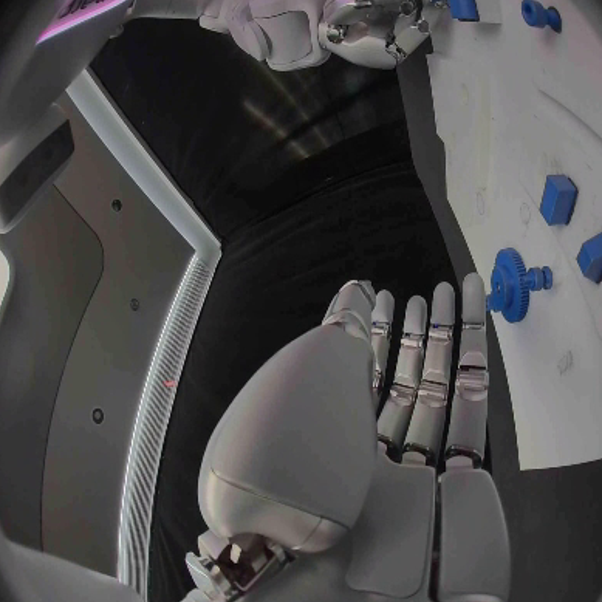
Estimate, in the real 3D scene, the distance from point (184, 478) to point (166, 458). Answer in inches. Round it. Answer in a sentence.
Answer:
The actual distance between point (184, 478) and point (166, 458) is close to 11 inches.
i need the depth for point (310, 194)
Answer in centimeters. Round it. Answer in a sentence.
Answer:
Seen from the camera, point (310, 194) lies at a depth of 123 centimeters.
